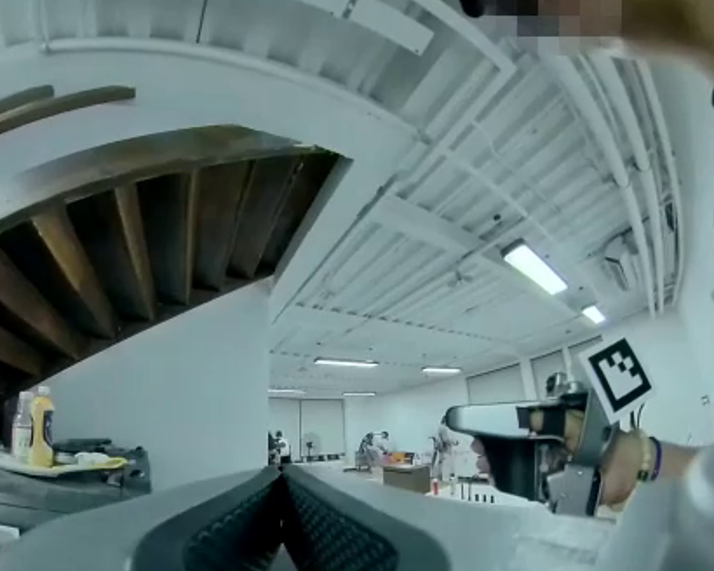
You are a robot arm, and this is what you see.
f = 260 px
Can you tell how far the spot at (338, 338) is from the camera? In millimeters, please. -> Depth: 3945 millimeters.
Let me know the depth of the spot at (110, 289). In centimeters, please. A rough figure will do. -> The camera is 101 centimeters from the spot at (110, 289).
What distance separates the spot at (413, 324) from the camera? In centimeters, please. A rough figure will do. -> The depth is 378 centimeters.
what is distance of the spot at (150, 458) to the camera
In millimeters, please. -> Maybe 1061 millimeters.
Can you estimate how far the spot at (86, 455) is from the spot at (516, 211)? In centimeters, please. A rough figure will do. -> 282 centimeters or so.
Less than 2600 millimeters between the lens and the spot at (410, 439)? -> no
